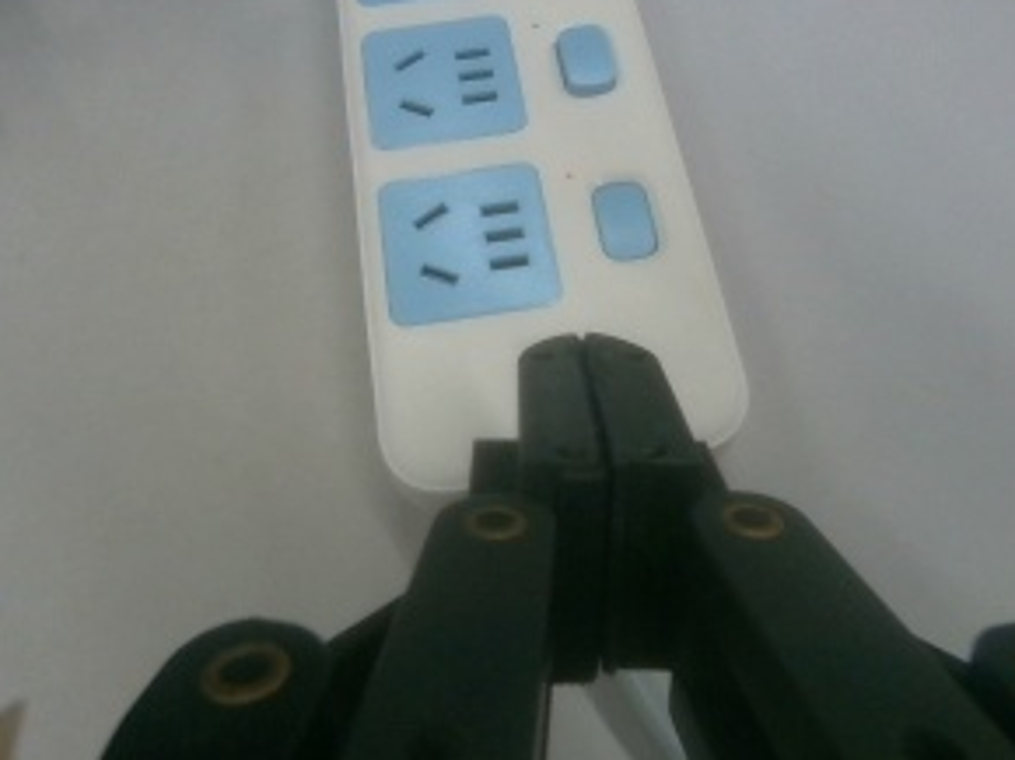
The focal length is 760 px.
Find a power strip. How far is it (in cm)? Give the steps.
Pixel: (474, 190)
Edge pixels: (358, 215), (685, 178)
Span in pixels = √((685 − 358)² + (215 − 178)²) = 329 px
Actual span ≈ 7.0 cm
Depth = focal length × actual span ÷ span in pixels = 760 × 7.0 ÷ 329 = 16.2 cm
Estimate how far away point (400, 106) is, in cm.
16.9
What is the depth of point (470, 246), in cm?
15.5
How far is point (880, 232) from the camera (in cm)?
18.9
